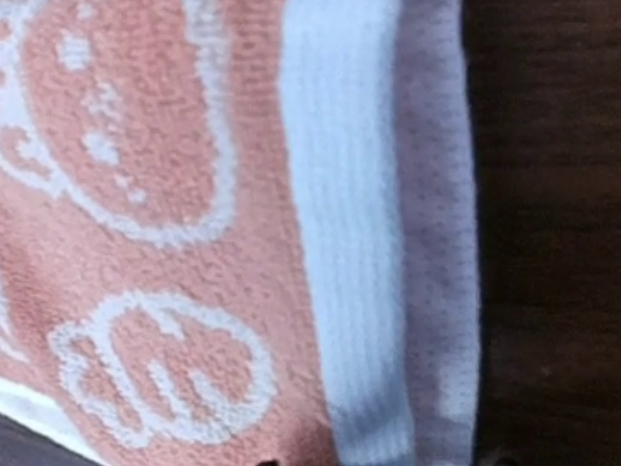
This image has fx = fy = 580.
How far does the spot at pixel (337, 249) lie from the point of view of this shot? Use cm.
about 7.1 centimetres
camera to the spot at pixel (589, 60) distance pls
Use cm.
about 6.5 centimetres
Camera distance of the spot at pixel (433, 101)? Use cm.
about 6.8 centimetres
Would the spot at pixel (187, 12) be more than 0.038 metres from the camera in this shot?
yep
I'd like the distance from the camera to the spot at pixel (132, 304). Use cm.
about 10.3 centimetres
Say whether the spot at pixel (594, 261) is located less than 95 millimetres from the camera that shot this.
yep
